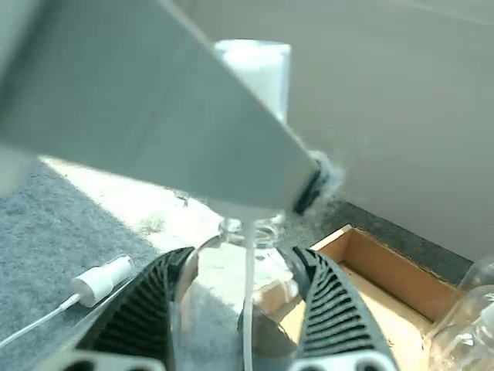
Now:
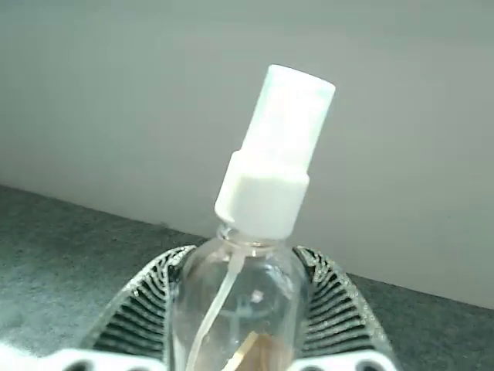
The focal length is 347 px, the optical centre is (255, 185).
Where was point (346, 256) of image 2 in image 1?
[410, 218]
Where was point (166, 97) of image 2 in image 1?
[312, 78]
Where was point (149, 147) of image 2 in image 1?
[288, 110]
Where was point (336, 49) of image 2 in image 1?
[446, 71]
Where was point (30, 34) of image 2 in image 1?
[229, 15]
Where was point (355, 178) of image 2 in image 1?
[434, 163]
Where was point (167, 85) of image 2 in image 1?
[316, 70]
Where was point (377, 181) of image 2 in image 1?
[449, 168]
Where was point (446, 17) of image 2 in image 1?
out of view
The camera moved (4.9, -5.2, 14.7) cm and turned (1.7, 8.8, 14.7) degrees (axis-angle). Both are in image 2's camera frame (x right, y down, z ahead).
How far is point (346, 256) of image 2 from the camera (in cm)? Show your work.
Match in image 1: (410, 218)
Lens distortion: small
Without the rotation = (410, 218) rotated by (-1.7, -8.8, -14.7) degrees = (355, 194)
Parallax in y = 194 - 256 = -62 px
Pixels from centre = 194 - 185 = 9 px
Depth = (focal length * move down - pixels from centre * move ahead) / parallax = (347 * (-5.2) - 9 * 14.7) / (-62) = (-1804.4 - 132.3) / (-62) = -1936.7 / (-62) = 31.2 cm
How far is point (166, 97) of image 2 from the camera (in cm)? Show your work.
Match in image 1: (312, 78)
Lens distortion: small
Without the rotation = (312, 78) rotated by (-1.7, -8.8, -14.7) degrees = (231, 86)
Parallax in x = 231 - 166 = 65 px
Pixels from centre = 231 - 255 = -24 px
Depth = (focal length * move right - pixels from centre * move ahead) / parallax = (347 * 4.9 - (-24) * 14.7) / 65 = (1700.3 - (-352.8)) / 65 = 2053.1 / 65 = 31.6 cm
